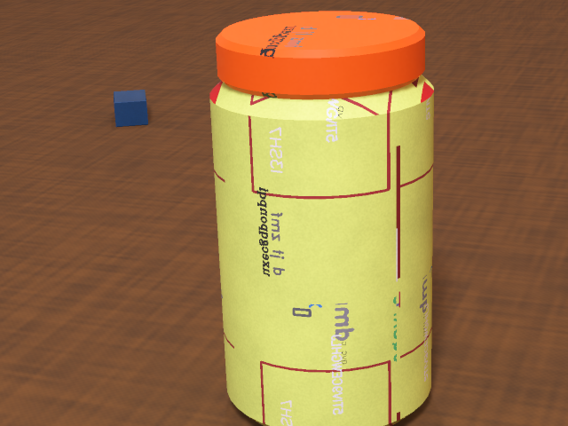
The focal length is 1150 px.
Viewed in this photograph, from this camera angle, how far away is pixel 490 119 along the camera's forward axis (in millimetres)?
744

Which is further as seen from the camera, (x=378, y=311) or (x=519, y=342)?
(x=519, y=342)

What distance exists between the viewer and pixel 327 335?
1.191 feet

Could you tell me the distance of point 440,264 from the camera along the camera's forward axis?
20.48 inches

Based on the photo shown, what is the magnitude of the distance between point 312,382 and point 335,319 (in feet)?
0.08

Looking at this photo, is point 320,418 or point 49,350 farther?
point 49,350

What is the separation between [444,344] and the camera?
0.45 m

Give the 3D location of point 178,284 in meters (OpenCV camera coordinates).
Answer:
(-0.047, 0.032, 0.510)

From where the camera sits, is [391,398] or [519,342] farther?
[519,342]

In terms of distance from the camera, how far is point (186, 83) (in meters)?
0.86

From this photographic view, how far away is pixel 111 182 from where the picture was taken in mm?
649

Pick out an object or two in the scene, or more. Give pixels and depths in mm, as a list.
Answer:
- block [130,108]: 755 mm

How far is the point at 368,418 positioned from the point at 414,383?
21mm

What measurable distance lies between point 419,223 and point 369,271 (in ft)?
0.08

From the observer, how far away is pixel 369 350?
1.204ft

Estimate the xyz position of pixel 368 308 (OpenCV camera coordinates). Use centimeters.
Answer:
(2.7, 3.0, 36.2)

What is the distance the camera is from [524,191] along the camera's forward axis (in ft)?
2.00
